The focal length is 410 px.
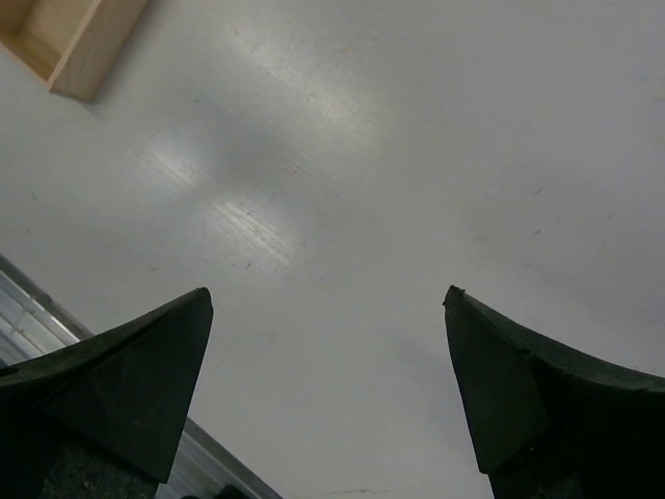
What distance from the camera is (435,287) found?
37.9cm

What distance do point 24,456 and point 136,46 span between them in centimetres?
44.8

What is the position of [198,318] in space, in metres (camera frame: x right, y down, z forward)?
(-0.048, 0.024, 0.139)

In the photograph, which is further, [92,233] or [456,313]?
[92,233]

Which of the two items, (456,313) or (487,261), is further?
(487,261)

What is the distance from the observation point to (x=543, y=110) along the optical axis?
0.35 m

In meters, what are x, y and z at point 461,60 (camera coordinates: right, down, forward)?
(0.106, -0.163, 0.356)

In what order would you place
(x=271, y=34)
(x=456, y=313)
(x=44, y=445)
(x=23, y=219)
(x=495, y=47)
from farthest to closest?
(x=23, y=219) > (x=271, y=34) > (x=495, y=47) > (x=456, y=313) > (x=44, y=445)

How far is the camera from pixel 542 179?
35.3 cm

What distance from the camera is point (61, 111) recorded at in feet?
1.43

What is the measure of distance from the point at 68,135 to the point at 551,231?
1.633 feet

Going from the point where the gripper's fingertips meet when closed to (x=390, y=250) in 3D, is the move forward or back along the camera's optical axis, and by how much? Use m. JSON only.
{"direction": "forward", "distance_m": 0.235}

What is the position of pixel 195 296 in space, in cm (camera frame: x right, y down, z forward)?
(-4.9, 1.7, 13.7)

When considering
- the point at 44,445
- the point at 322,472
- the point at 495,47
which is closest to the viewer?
the point at 44,445

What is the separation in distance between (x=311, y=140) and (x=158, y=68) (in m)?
0.18

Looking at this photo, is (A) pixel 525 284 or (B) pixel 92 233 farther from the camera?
(B) pixel 92 233

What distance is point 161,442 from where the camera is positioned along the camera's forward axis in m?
0.11

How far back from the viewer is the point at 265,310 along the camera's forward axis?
16.28 inches

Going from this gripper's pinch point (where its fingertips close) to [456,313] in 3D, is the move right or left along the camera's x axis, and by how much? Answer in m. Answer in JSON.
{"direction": "right", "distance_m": 0.043}

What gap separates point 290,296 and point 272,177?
0.12m

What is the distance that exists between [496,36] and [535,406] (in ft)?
1.17

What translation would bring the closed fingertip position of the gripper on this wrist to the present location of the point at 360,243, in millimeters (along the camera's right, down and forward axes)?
(23, -22, 239)

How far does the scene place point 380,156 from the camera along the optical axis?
377 millimetres

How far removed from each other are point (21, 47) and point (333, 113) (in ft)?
1.09

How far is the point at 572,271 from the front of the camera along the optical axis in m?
0.36

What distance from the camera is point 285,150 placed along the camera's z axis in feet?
1.29

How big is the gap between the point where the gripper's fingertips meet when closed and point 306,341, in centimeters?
27.2
